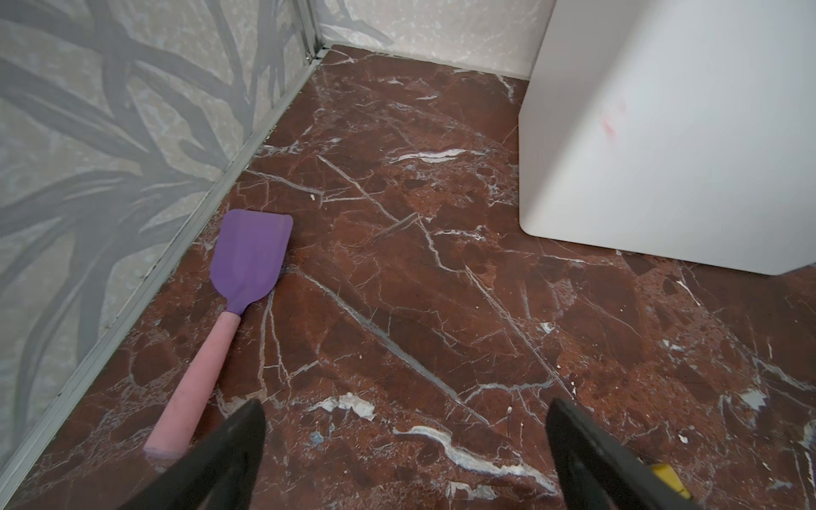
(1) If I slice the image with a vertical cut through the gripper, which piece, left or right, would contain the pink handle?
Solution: left
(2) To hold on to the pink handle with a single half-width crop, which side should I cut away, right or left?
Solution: right
